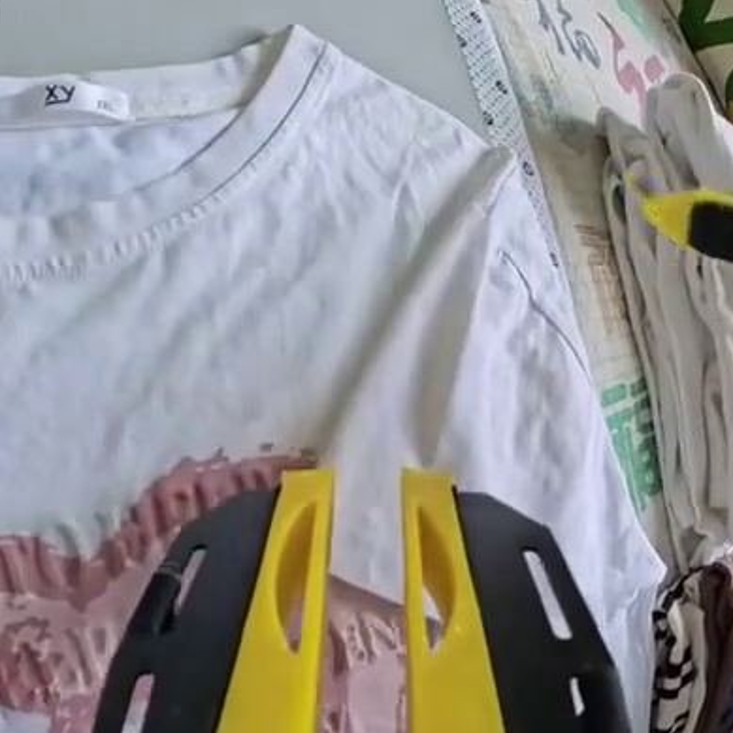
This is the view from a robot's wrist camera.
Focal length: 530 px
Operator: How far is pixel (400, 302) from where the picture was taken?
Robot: 7.8in, roughly.
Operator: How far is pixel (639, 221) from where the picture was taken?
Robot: 12.3in, roughly.
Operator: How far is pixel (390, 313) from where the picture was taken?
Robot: 7.7in, roughly.
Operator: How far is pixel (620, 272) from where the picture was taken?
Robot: 12.4in, roughly.
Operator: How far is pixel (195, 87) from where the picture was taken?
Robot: 6.7in, roughly.
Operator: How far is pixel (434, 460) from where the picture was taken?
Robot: 7.5in, roughly.
